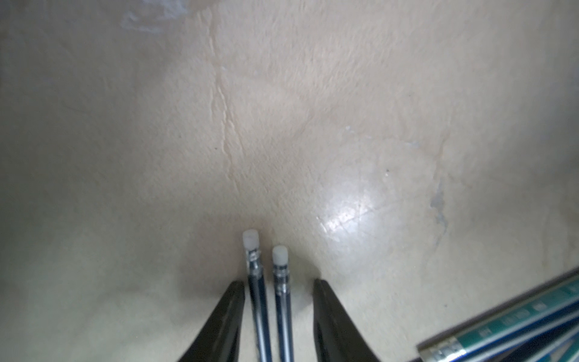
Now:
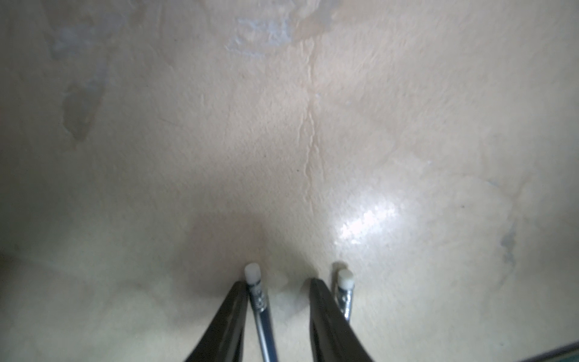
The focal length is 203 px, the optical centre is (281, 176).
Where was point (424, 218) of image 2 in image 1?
[351, 186]
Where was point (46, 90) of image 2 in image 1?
out of view
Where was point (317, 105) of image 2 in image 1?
[225, 78]
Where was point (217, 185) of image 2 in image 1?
[135, 170]
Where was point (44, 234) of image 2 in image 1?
out of view
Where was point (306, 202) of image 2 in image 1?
[228, 179]
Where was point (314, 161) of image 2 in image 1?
[230, 137]
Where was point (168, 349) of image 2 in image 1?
[112, 341]
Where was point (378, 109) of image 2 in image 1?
[288, 77]
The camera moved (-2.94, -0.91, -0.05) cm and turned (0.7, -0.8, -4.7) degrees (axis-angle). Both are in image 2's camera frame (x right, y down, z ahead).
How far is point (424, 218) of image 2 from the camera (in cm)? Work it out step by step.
In image 1: (351, 186)
Lens distortion: small
With the camera's turn undone = (351, 186) rotated by (-0.7, 0.8, 4.7) degrees = (353, 194)
Disparity in x = 353 − 424 = -71 px
Pixels from centre = 353 − 281 = 72 px
Depth = (focal length × move right − pixels from centre × move ahead) / disparity = (203 × (-2.94) − 72 × (-0.05)) / (-71) = (-596.82 − (-3.6)) / (-71) = -593.22 / (-71) = 8.4 cm
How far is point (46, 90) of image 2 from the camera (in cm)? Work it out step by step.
In image 1: out of view, so can't triangulate
Estimated depth ≈ 7.0 cm
